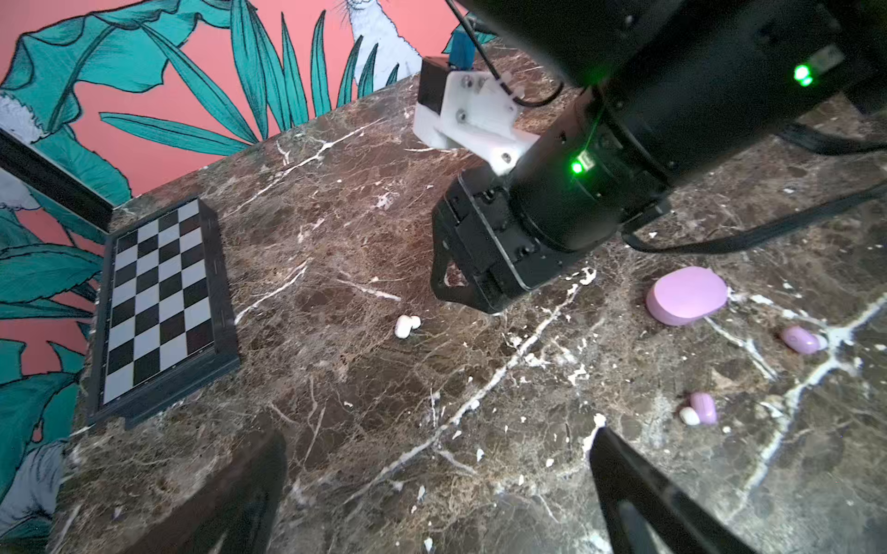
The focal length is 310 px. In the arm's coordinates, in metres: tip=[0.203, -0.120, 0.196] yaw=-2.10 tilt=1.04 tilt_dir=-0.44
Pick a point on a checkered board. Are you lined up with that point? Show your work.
Checkered board: pixel (158, 333)
Spot straight below the gripper: (466, 466)
Gap right in the image ≈ -0.312 m
Gap up in the image ≈ 0.115 m
Image right, in the arm's axes = (cos(yaw), sin(yaw)) = (cos(-2.10), sin(-2.10)) = (-0.505, -0.863)
Image up, in the arm's axes = (-sin(yaw), cos(yaw)) = (0.863, -0.505)
Move = gap right × image right + gap up × image up = -0.312 × (-0.505, -0.863) + 0.115 × (0.863, -0.505) = (0.257, 0.211) m
New position = tip + move = (0.203, -0.120) + (0.257, 0.211) = (0.460, 0.091) m
Length of the move = √(0.257² + 0.211²) = 0.333 m
Lined up (within 0.02 m)? 0.333 ≥ 0.02, so no
